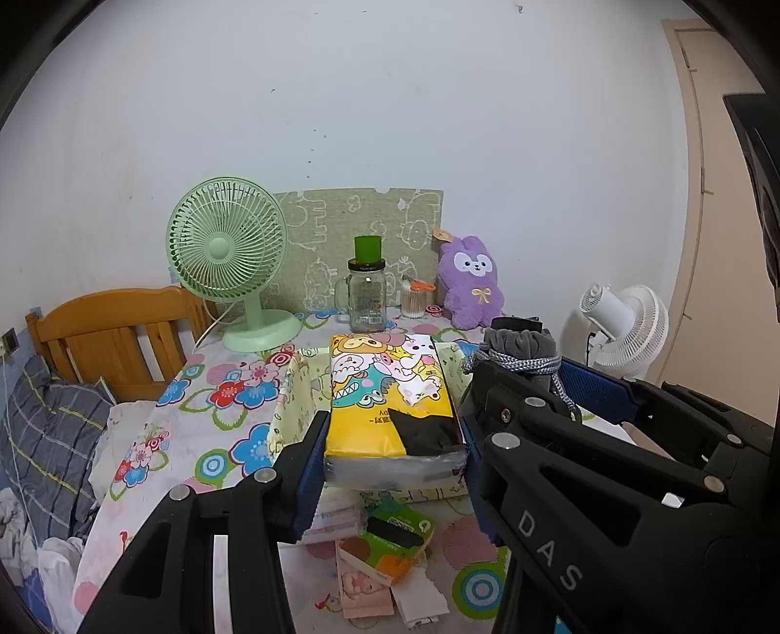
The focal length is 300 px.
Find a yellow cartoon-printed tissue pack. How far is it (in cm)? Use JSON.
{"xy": [394, 430], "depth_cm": 9.4}
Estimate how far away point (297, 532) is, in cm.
6.2
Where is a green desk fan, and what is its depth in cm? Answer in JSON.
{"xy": [225, 236], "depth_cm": 38.6}
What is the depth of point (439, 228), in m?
0.665
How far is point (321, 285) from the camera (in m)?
0.684
